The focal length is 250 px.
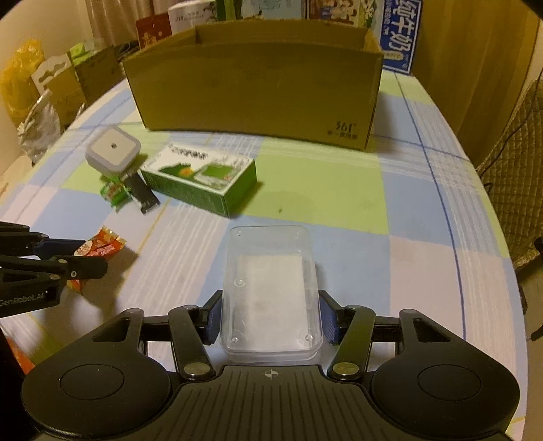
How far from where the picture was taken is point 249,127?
0.309 meters

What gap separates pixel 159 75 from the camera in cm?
26.2

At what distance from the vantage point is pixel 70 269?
0.140m

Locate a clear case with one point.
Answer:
(270, 292)

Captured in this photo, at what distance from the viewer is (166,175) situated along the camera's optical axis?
0.233 metres

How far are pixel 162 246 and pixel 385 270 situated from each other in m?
0.197

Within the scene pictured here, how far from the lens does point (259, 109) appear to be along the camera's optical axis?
0.283 m

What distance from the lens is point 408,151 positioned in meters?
0.295

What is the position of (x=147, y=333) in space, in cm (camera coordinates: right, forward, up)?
(-4.6, 8.2, -3.7)

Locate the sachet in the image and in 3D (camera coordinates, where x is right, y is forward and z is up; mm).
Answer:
(102, 246), at (-145, 185, -10)

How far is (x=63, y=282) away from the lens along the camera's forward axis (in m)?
0.124

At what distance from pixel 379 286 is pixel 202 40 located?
20.34 inches

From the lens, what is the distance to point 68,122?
0.894m

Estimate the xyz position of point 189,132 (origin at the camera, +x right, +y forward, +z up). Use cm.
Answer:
(-11.8, 33.6, 14.9)

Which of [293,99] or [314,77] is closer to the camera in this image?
[314,77]

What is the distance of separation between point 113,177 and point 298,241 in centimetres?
25.7

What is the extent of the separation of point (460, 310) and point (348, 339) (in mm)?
170

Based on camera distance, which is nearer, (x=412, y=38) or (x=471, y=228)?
(x=471, y=228)

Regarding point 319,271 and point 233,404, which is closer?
point 233,404
